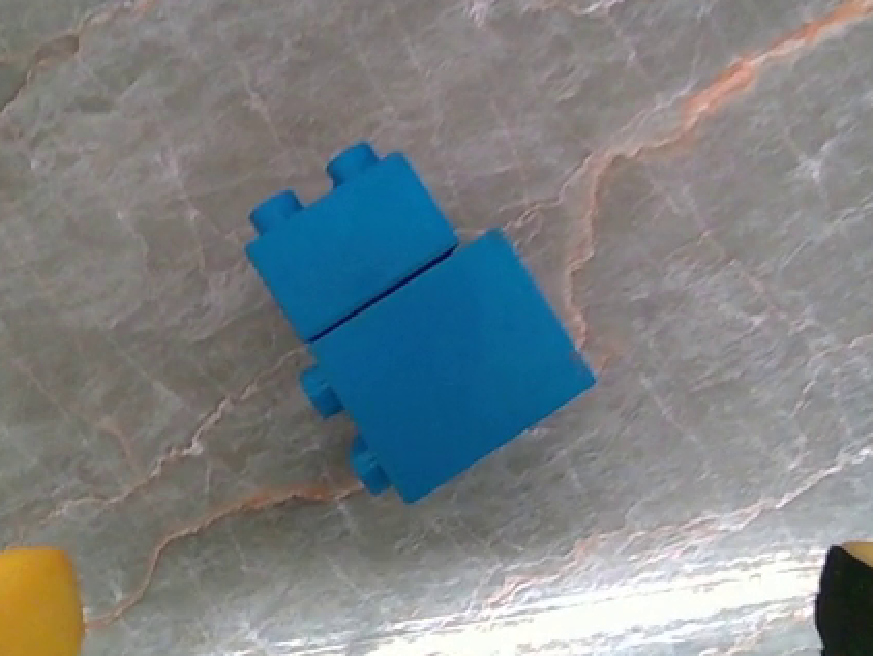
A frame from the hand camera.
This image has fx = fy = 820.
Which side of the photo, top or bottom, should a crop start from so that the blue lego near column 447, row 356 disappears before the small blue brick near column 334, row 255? Bottom
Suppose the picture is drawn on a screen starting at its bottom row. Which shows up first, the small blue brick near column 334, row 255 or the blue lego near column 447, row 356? The blue lego
